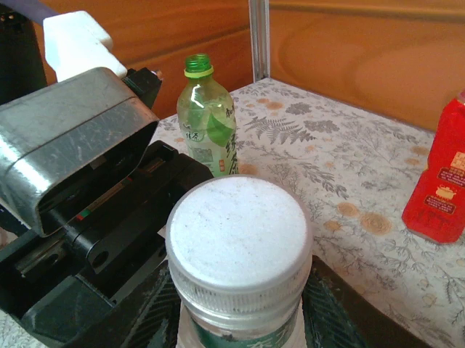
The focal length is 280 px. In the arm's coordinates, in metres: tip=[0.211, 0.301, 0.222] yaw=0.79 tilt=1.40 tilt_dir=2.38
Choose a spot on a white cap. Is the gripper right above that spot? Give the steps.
White cap: at (238, 233)
Spot straight below the gripper: (239, 271)
Gap right in the image ~ 0.003 m
Gap up in the image ~ -0.010 m (as if seen from straight overhead; perspective puts the point's pixel above the landing spot)
Image right, in the arm's axes = (cos(yaw), sin(yaw)) = (cos(0.79), sin(0.79)) = (0.704, 0.710)
Image up, in the arm's axes = (-sin(yaw), cos(yaw)) = (-0.710, 0.704)
Move = gap right * image right + gap up * image up = 0.003 * (0.704, 0.710) + (-0.010) * (-0.710, 0.704) = (0.009, -0.005) m
New position = tip + move = (0.211, 0.301) + (0.009, -0.005) = (0.220, 0.296) m
Distance to move = sqrt(0.009**2 + (-0.005)**2) = 0.010 m
Lined up (within 0.02 m)? 0.010 < 0.02, so yes
